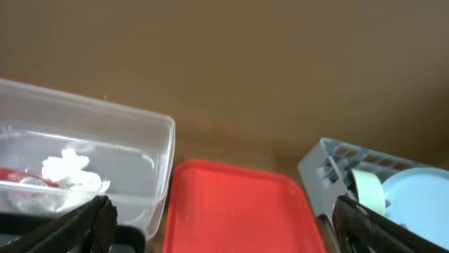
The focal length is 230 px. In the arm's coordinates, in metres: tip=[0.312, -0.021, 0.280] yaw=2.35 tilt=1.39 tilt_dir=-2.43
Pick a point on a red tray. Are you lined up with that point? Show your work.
Red tray: pixel (239, 210)
Where the gripper would land if lowered vertically: below the image
Gap right in the image ≈ 0.130 m
Gap up in the image ≈ 0.202 m
Image right, in the arm's axes = (cos(yaw), sin(yaw)) = (cos(2.35), sin(2.35)) = (-0.703, 0.711)
Image up, in the arm's axes = (-sin(yaw), cos(yaw)) = (-0.711, -0.703)
Move = gap right × image right + gap up × image up = 0.130 × (-0.703, 0.711) + 0.202 × (-0.711, -0.703) = (-0.235, -0.050) m
Target = tip + move = (0.312, -0.021) + (-0.235, -0.050) = (0.077, -0.071) m
Length of the move = √((-0.235)² + (-0.050)²) = 0.240 m
Lined up (within 0.02 m)? 0.240 ≥ 0.02, so no
